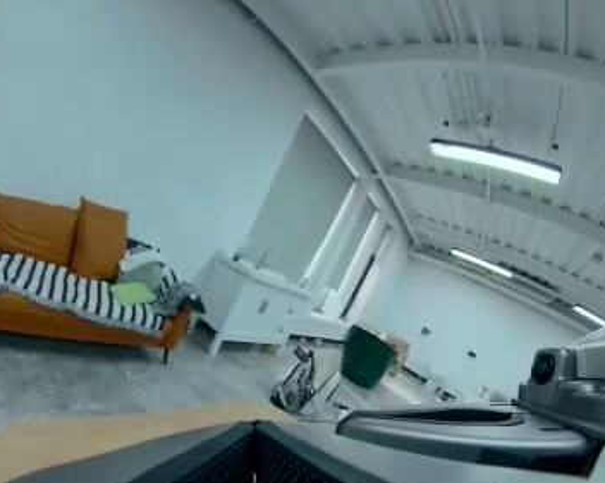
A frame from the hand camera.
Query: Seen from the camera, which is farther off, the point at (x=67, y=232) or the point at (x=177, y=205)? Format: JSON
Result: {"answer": "point at (x=177, y=205)"}
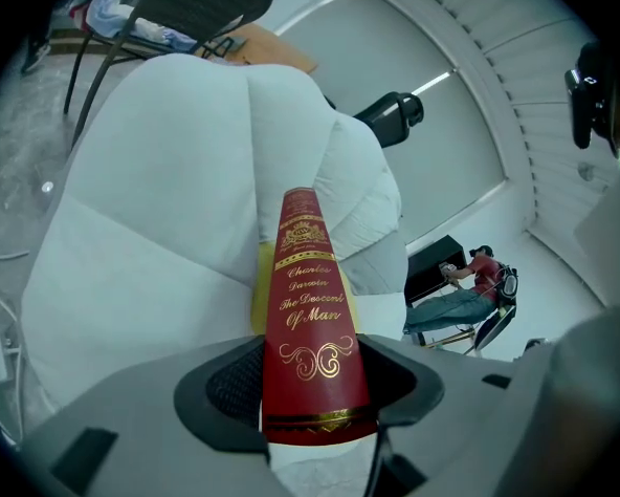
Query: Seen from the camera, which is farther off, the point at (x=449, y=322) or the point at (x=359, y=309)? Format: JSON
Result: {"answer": "point at (x=449, y=322)"}
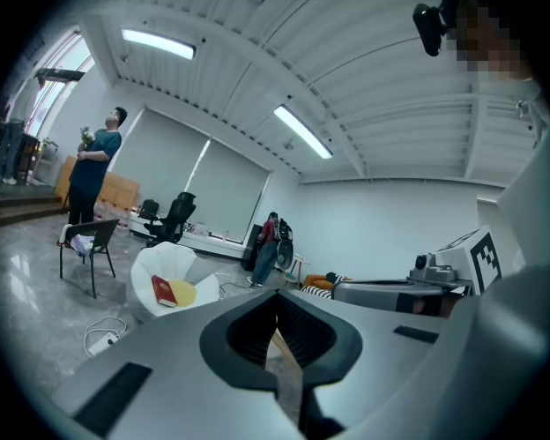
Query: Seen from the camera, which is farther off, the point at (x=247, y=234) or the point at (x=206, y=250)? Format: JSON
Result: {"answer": "point at (x=247, y=234)"}
